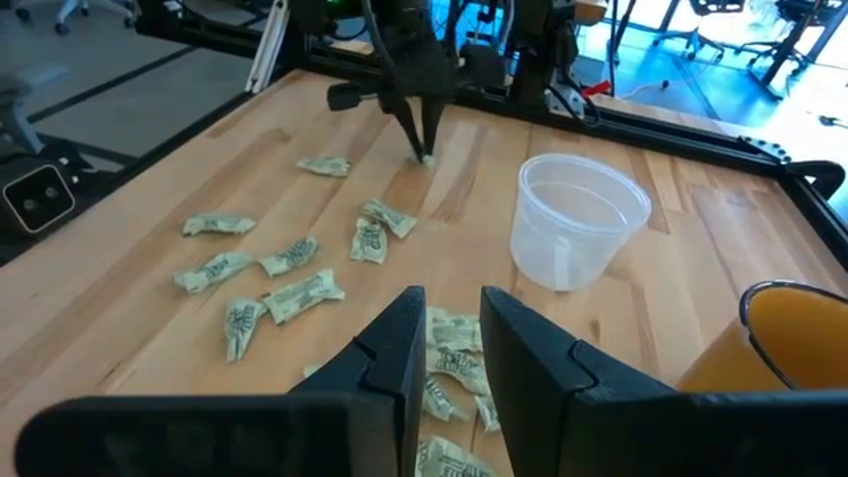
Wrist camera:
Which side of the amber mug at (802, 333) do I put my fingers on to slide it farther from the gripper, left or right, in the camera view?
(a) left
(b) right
(a)
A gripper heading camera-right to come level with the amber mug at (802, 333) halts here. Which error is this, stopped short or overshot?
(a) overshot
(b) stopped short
(b)
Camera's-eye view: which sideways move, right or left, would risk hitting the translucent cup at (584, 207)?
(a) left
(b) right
(b)
